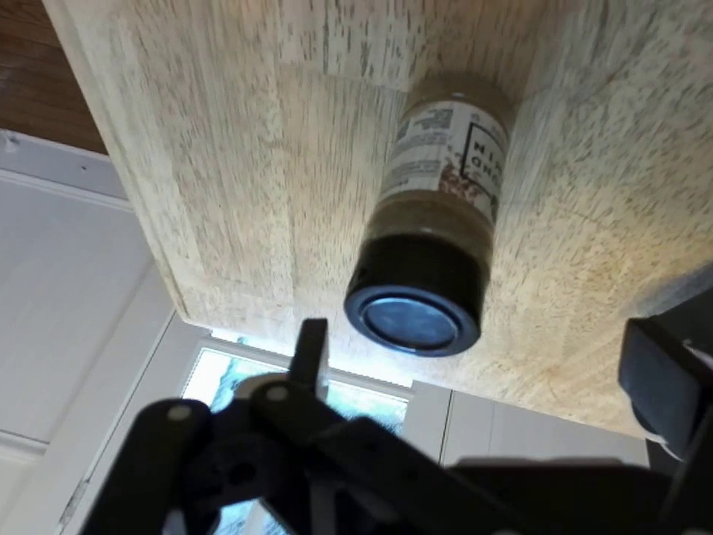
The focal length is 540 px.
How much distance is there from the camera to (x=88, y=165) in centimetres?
210.4

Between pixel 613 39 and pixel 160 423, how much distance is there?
0.187m

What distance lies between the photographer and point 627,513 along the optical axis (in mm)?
82

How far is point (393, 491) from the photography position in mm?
81

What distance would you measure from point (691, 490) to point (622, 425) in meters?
0.384

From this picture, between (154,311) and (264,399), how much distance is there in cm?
185.9

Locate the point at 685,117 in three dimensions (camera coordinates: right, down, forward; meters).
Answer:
(0.125, -0.057, 0.203)

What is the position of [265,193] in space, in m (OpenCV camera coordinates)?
(-0.051, -0.042, 0.309)

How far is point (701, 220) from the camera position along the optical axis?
0.784ft

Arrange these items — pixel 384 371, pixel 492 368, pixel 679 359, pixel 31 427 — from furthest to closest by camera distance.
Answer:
pixel 31 427
pixel 384 371
pixel 492 368
pixel 679 359

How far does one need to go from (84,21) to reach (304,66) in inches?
3.94

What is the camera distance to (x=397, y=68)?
8.66 inches

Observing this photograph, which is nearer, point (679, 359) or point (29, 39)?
point (679, 359)

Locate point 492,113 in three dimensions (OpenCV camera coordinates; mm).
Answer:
(51, -58, 203)

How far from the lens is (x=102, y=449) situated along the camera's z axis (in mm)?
1580

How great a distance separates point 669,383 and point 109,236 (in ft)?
6.776

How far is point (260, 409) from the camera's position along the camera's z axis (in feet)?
0.363

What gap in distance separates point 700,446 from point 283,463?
0.258 feet

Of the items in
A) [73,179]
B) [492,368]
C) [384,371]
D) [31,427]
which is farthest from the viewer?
[73,179]

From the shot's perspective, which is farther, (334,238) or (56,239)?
(56,239)

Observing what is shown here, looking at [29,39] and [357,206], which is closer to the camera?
[357,206]

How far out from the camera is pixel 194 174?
1.015 ft

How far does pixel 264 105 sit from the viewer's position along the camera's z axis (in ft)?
0.836
